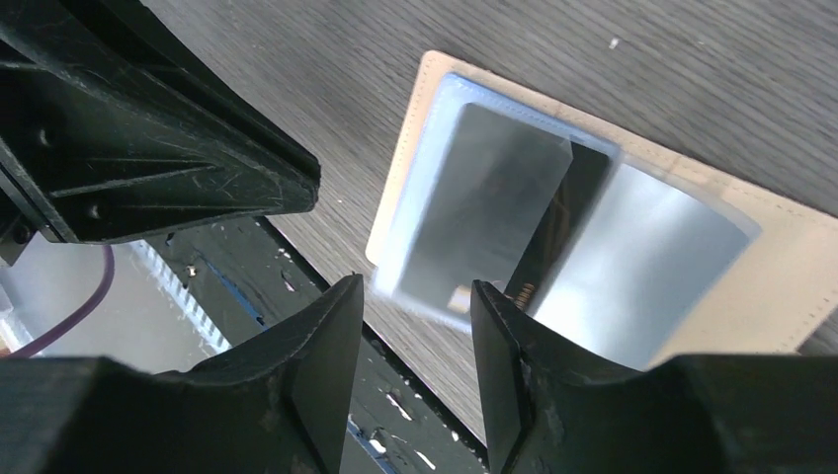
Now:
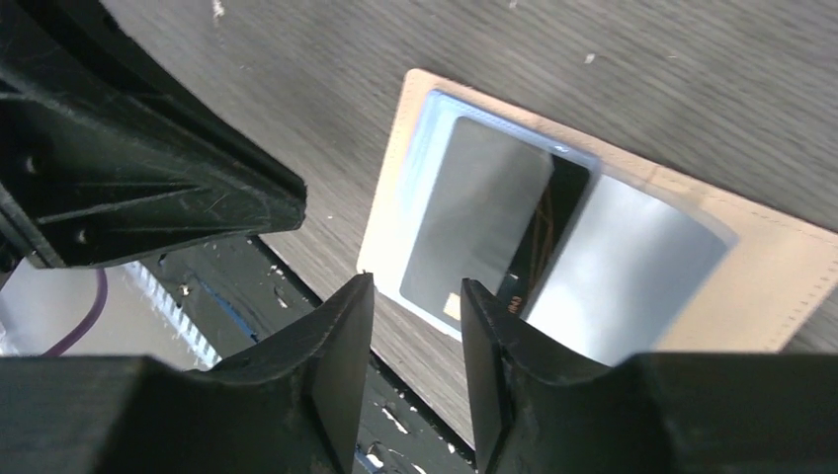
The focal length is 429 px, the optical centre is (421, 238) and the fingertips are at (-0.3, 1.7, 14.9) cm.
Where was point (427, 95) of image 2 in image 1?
[443, 78]
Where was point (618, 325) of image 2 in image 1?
[629, 320]
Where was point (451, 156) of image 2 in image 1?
[461, 144]
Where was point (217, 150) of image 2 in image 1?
[231, 128]
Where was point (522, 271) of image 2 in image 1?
[535, 261]
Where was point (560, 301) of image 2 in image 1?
[572, 293]
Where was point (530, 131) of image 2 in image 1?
[548, 118]
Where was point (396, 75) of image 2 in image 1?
[413, 57]
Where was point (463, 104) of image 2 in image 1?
[481, 88]
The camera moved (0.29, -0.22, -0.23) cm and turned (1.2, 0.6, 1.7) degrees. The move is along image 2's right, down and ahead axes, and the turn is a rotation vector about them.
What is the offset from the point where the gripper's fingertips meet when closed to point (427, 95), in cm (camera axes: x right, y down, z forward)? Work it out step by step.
In image 1: (443, 78)
Lens distortion: small
Corrected for the turn = (443, 78) rotated by (-1.2, -0.6, -1.7) degrees = (434, 88)
Disparity in x = 434 - 427 = 7 px, too small to triangulate
Depth by eye ~ 17.0 cm
Right of the camera = (x - centre x) * depth / focal length = (427 - 421) * 17.0 / 429 = 0.2 cm
Down from the camera = (y - centre y) * depth / focal length = (95 - 238) * 17.0 / 429 = -5.7 cm
Offset = (right, down, depth) - fingertips = (0.2, -5.7, 17.0) - (-0.3, 1.7, 14.9) = (0.5, -7.4, 2.1) cm
Would closing now pinch that exact spot? no
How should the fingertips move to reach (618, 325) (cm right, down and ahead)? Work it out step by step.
In image 1: (629, 320)
Lens distortion: small, but the point shifts too little to triangulate reliably
Depth by eye ~ 15.5 cm
Right of the camera = (x - centre x) * depth / focal length = (618 - 421) * 15.5 / 429 = 7.1 cm
Down from the camera = (y - centre y) * depth / focal length = (325 - 238) * 15.5 / 429 = 3.1 cm
Offset = (right, down, depth) - fingertips = (7.1, 3.1, 15.5) - (-0.3, 1.7, 14.9) = (7.4, 1.4, 0.6) cm
Would closing now pinch that exact spot? no
